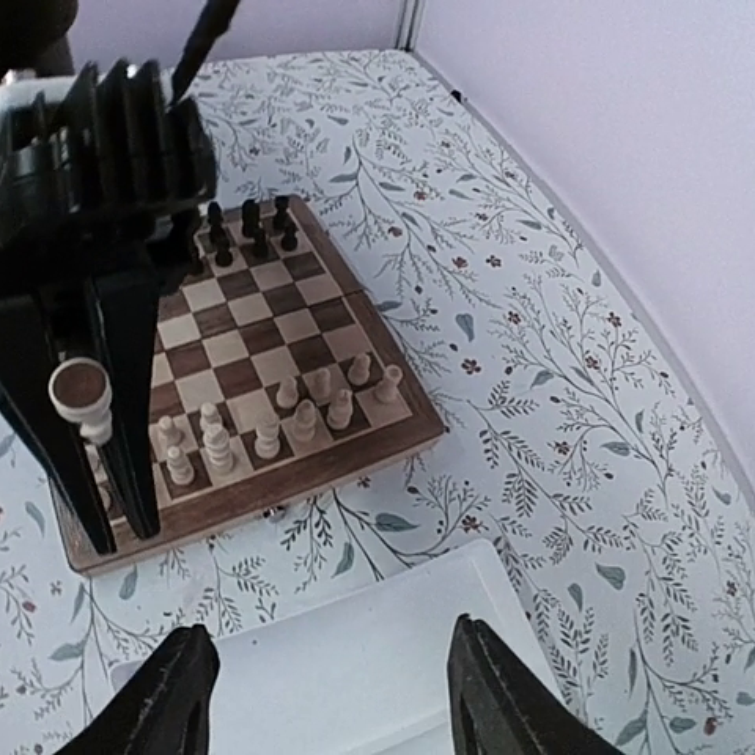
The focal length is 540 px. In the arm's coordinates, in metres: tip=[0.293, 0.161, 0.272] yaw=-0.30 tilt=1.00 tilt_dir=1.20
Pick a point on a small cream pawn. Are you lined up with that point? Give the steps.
Small cream pawn: at (386, 392)
Going straight down, the gripper lands at: (283, 666)
Gap right in the image ≈ 0.075 m
Gap up in the image ≈ 0.195 m
Image right, in the arm's axes = (cos(yaw), sin(yaw)) = (cos(-0.30), sin(-0.30)) = (0.955, -0.296)
Image up, in the arm's axes = (-sin(yaw), cos(yaw)) = (0.296, 0.955)
Move = gap right * image right + gap up * image up = 0.075 * (0.955, -0.296) + 0.195 * (0.296, 0.955) = (0.129, 0.164) m
New position = tip + move = (0.293, 0.161) + (0.129, 0.164) = (0.422, 0.325) m
Distance to move = sqrt(0.129^2 + 0.164^2) = 0.209 m
Lined up (within 0.02 m)? 0.209 >= 0.02, so no
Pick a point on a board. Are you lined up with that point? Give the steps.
Board: at (249, 323)
Going straight down, the gripper lands at: (283, 666)
Gap right in the image ≈ -0.031 m
Gap up in the image ≈ 0.258 m
Image right, in the arm's axes = (cos(yaw), sin(yaw)) = (cos(-0.30), sin(-0.30)) = (0.955, -0.296)
Image up, in the arm's axes = (-sin(yaw), cos(yaw)) = (0.296, 0.955)
Move = gap right * image right + gap up * image up = -0.031 * (0.955, -0.296) + 0.258 * (0.296, 0.955) = (0.047, 0.256) m
New position = tip + move = (0.293, 0.161) + (0.047, 0.256) = (0.340, 0.417) m
Distance to move = sqrt(0.047^2 + 0.256^2) = 0.260 m
Lined up (within 0.02 m)? 0.260 >= 0.02, so no
